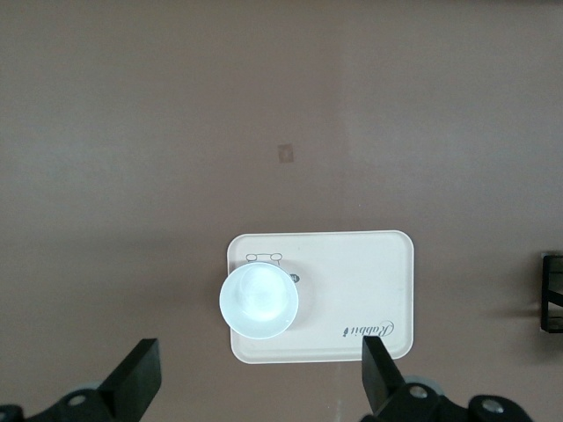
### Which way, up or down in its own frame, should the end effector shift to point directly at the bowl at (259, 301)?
down

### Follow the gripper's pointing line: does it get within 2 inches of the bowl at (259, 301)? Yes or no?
no

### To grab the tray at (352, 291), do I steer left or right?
right

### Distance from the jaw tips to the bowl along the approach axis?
approx. 15.1 inches

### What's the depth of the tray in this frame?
approx. 22.5 inches

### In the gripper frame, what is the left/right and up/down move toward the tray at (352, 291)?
4.9 inches right and 4.0 inches down

